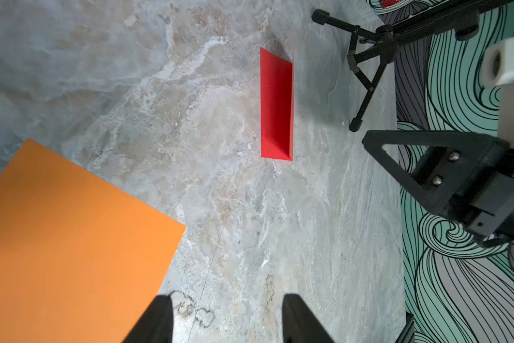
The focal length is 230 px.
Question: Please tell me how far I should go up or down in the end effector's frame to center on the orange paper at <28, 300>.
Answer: 3.1 cm down

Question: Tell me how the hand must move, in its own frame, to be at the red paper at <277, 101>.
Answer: 6.2 cm right, 3.7 cm up, 22.6 cm forward

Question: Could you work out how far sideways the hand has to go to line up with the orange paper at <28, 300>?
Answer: 11.5 cm left

